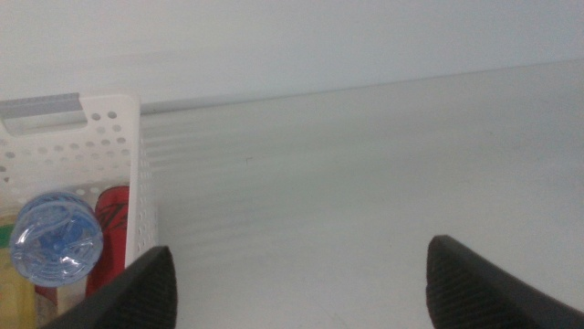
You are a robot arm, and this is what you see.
farther from viewpoint the red can at (112, 217) vs the yellow-liquid bottle at (14, 294): the red can
measured depth of the point at (483, 83): 66 cm
the point at (435, 269) distance from viewpoint: 11 cm
the point at (297, 196) rearward offset from the point at (88, 111): 11 cm
the point at (536, 207) farther than the point at (107, 216) by: 10 cm
